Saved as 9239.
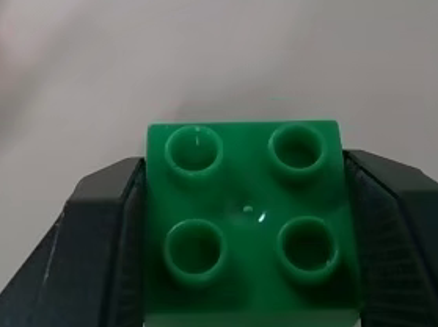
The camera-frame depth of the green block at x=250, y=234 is 9.3 cm.
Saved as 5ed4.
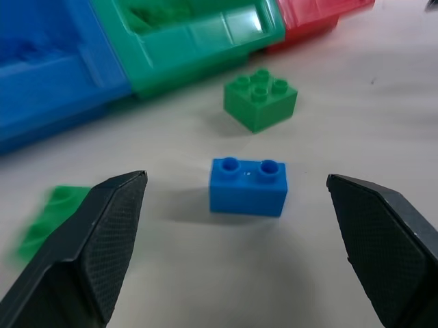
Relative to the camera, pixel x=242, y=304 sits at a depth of 9.2 cm.
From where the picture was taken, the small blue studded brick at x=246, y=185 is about 10.9 cm away.
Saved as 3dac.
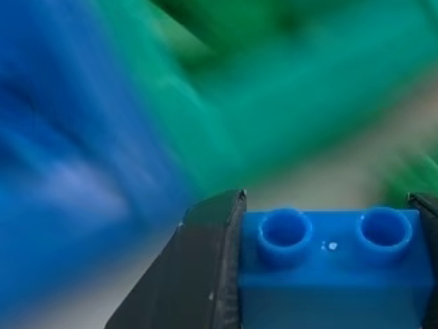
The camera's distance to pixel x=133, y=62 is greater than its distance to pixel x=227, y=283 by 7.5 cm.
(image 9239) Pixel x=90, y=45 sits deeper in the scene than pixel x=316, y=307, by 5.7 cm.
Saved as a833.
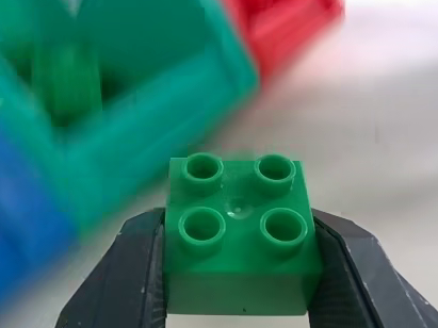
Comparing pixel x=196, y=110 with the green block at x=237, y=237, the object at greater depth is pixel x=196, y=110.
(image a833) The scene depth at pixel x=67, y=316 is 6.3 cm.
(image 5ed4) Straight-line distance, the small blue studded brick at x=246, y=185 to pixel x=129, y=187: 4.6 cm.
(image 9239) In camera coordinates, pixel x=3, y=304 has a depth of 6.6 cm.
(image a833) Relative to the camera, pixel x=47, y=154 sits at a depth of 13.1 cm.
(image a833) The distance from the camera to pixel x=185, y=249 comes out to 8.6 cm.
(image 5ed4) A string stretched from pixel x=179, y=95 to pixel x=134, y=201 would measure 12.1 cm.
